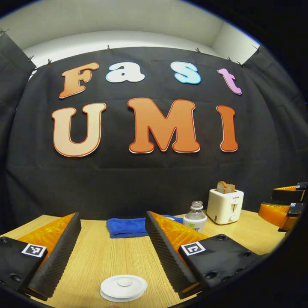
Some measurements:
Input: Which object lies further away from the lens, the desk at [101, 256] or the spot at pixel [42, 85]?
(a) the desk at [101, 256]
(b) the spot at pixel [42, 85]
Output: (b)
Input: Could you tell me how far apart the desk at [101, 256] and the spot at pixel [44, 110] really are?
(a) 0.867 meters
(b) 0.560 meters
Output: (a)
Input: In this photo, does the bottle at [195, 217] lie less than 0.8 meters from the point the shot was taken from?
(a) Yes
(b) No
Output: (a)
Input: how far away is the spot at pixel [136, 181] from the camera in this shot
(a) 5.452 meters
(b) 2.677 meters
(c) 0.645 meters
(d) 1.314 meters
Output: (c)
Input: For this image, is the spot at pixel [148, 75] less than 1.1 meters away from the camera?
(a) Yes
(b) No
Output: (a)
Input: Where along the depth axis is the spot at pixel [90, 95], counting from the camera?
(a) 1.129 meters
(b) 0.634 meters
Output: (b)
Input: i need the depth for the spot at pixel [181, 144]
(a) 0.681 meters
(b) 0.354 meters
(c) 0.184 meters
Output: (a)
